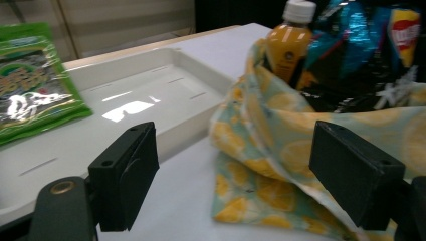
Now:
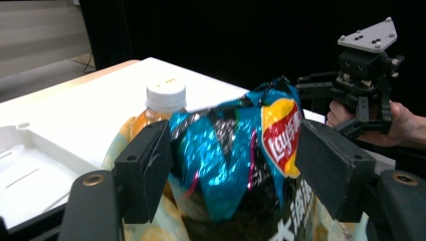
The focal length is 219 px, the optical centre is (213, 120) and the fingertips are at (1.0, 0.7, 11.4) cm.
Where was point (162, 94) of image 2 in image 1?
[300, 7]
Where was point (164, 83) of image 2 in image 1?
[300, 1]
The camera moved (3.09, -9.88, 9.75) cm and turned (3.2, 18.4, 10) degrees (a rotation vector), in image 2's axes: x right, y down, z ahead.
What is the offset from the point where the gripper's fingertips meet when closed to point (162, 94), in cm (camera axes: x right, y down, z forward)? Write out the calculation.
Same point in image 1: (300, 7)
Lens distortion: small
Without the rotation = (300, 7) rotated by (-3.2, -18.4, -10) degrees = (207, 21)
Shift in y = 21 - 94 = -73 px
Pixels from centre = 21 - 120 = -99 px
Depth = (focal length * move down - pixels from centre * move ahead) / shift = (219 * (-9.88) - (-99) * 9.75) / (-73) = (-2163.72 - (-965.25)) / (-73) = -1198.47 / (-73) = 16.4 cm
Right of the camera = (x - centre x) * depth / focal length = (162 - 213) * 16.4 / 219 = -3.8 cm
Down from the camera = (y - centre y) * depth / focal length = (94 - 120) * 16.4 / 219 = -1.9 cm
From the fingertips = (right, down, depth) - fingertips = (-3.8, -1.9, 16.4) - (1.0, 0.7, 11.4) = (-4.8, -2.6, 5.0) cm
Between the fingers? no
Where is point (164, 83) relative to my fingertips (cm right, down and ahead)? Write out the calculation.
Same point in image 1: (300, 1)
Lens distortion: small
Without the rotation = (300, 1) rotated by (-3.2, -18.4, -10) degrees = (206, 16)
Shift in y = 16 - 83 = -67 px
Pixels from centre = 16 - 120 = -104 px
Depth = (focal length * move down - pixels from centre * move ahead) / shift = (219 * (-9.88) - (-104) * 9.75) / (-67) = (-2163.72 - (-1014)) / (-67) = -1149.72 / (-67) = 17.2 cm
Right of the camera = (x - centre x) * depth / focal length = (164 - 213) * 17.2 / 219 = -3.8 cm
Down from the camera = (y - centre y) * depth / focal length = (83 - 120) * 17.2 / 219 = -2.9 cm
From the fingertips = (right, down, depth) - fingertips = (-3.8, -2.9, 17.2) - (1.0, 0.7, 11.4) = (-4.8, -3.6, 5.8) cm
Between the fingers? no
